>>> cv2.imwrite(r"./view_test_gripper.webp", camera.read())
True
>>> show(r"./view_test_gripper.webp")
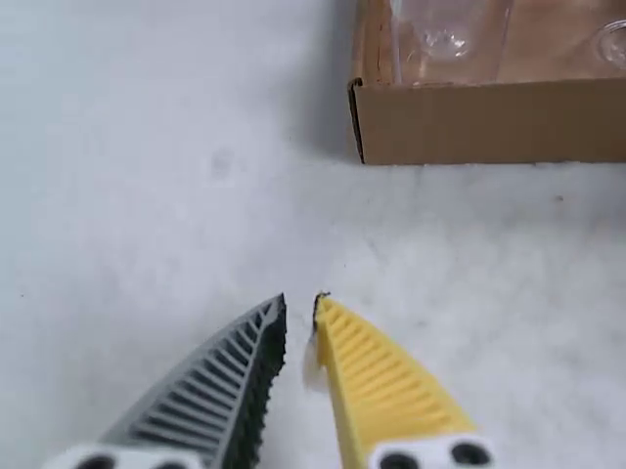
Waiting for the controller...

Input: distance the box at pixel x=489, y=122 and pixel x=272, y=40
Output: 15.6 centimeters.
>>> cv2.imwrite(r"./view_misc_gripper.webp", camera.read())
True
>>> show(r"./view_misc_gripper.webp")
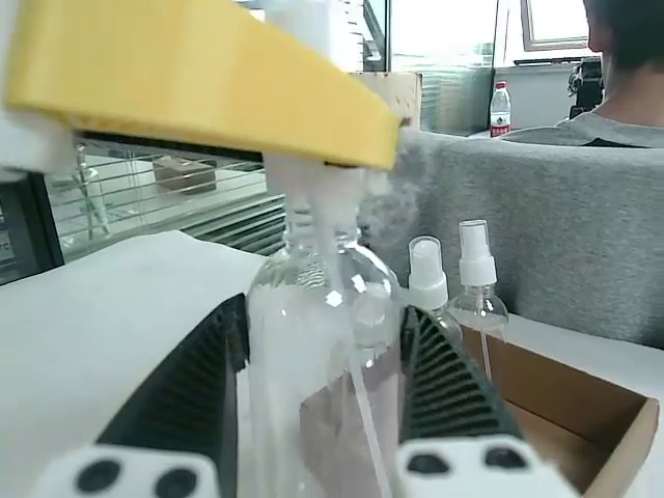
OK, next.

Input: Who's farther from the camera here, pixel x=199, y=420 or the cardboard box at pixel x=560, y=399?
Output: The cardboard box at pixel x=560, y=399.
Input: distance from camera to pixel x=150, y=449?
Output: 7.7 centimeters.
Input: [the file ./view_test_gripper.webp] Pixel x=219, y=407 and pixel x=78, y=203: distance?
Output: 18.1 centimeters.
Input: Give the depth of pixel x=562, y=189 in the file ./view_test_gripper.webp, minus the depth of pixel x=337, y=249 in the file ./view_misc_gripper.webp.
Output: 6.3 centimeters.
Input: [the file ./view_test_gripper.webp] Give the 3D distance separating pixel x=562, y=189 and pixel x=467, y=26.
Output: 10.8 centimeters.
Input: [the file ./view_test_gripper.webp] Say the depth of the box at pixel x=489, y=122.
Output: 17.0 centimeters.
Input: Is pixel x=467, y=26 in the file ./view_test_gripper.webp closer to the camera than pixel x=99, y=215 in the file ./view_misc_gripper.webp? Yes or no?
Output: Yes.
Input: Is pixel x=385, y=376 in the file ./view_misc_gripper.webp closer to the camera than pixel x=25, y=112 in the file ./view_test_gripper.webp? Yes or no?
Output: Yes.
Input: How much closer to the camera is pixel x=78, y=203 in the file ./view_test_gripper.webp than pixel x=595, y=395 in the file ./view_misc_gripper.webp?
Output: 7.5 centimeters.
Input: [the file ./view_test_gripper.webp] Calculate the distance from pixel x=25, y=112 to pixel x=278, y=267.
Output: 20.5 centimeters.
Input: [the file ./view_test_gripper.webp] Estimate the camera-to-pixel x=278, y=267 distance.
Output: 19.0 centimeters.
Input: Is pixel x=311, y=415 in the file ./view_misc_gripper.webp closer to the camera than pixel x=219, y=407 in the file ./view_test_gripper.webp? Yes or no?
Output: No.
